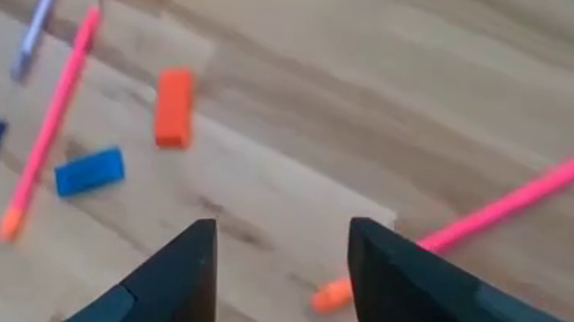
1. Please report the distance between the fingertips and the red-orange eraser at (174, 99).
0.225 m.
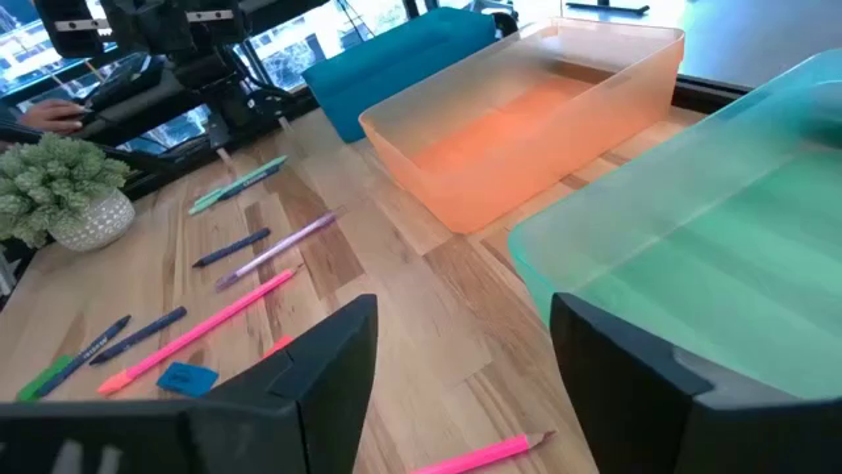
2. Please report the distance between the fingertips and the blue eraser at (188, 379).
0.299 m.
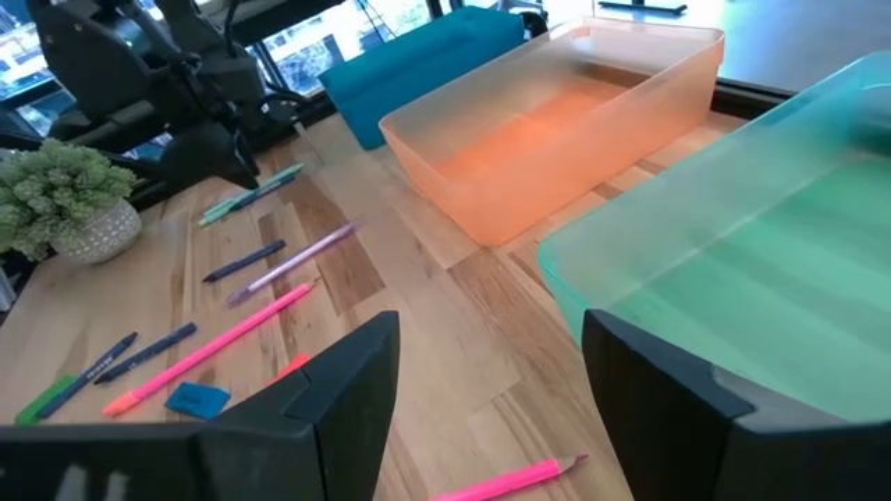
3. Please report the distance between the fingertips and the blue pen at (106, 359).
0.438 m.
